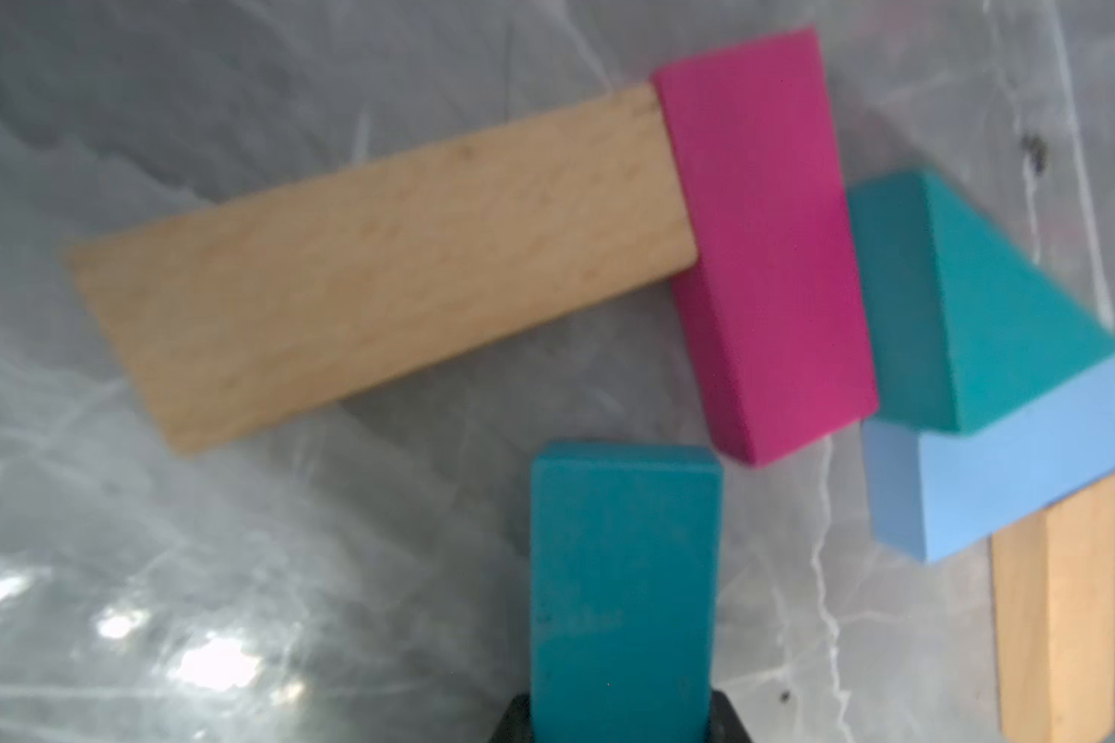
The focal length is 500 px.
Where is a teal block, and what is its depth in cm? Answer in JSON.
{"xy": [645, 674], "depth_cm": 7.5}
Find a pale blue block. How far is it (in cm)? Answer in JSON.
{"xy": [954, 487], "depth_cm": 9.7}
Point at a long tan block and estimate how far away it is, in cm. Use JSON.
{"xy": [1054, 555], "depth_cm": 11.0}
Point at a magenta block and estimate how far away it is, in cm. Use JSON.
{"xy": [770, 294], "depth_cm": 7.8}
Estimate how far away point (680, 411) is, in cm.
9.3
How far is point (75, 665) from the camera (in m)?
0.071
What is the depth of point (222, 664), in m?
0.077
